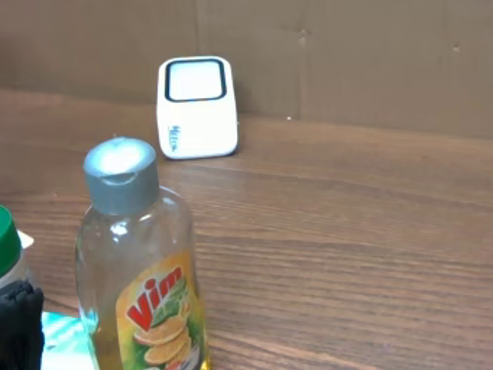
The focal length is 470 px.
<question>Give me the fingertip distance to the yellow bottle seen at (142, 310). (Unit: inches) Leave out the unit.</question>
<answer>6.3</answer>
